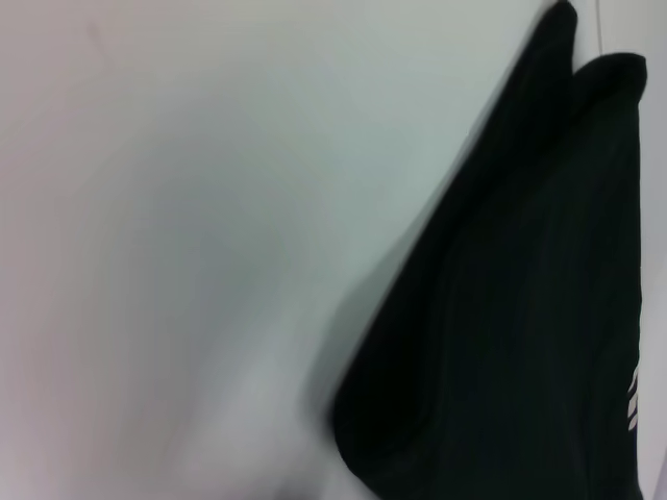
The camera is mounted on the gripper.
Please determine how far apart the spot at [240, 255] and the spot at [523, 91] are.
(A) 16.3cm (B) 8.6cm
A
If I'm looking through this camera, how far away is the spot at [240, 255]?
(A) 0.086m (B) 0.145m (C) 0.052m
B
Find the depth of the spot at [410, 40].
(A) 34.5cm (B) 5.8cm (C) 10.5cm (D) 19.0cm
D
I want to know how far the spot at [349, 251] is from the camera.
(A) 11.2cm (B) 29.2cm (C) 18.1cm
C
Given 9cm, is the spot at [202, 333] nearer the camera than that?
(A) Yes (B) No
B
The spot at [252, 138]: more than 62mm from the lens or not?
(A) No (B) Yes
B
